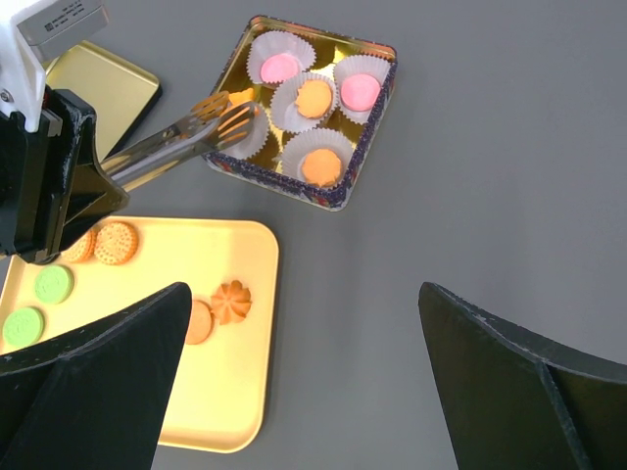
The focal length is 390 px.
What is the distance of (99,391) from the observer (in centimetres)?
8.4

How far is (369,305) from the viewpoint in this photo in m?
0.372

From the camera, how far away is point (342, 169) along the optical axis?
395 millimetres

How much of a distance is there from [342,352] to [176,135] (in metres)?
0.251

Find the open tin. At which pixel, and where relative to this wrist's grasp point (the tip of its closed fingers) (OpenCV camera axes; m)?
[296, 190], offset (-0.013, -0.067, 0.232)

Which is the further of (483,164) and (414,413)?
(483,164)

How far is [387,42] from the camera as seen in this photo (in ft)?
1.462

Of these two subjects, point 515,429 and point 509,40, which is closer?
point 515,429

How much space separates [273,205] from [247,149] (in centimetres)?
6.4

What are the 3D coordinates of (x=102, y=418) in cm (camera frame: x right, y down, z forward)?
(-4.8, 4.1, 8.6)

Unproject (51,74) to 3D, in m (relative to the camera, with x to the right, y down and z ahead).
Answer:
(-0.348, -0.217, 0.503)

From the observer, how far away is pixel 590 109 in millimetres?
391

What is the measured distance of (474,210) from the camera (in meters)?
0.381

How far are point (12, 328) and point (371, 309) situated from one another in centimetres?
38.5

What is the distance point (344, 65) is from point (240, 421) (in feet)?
1.253

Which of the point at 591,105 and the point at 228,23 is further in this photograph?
the point at 228,23

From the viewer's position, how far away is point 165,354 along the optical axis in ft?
0.401

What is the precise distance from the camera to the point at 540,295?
0.352 metres
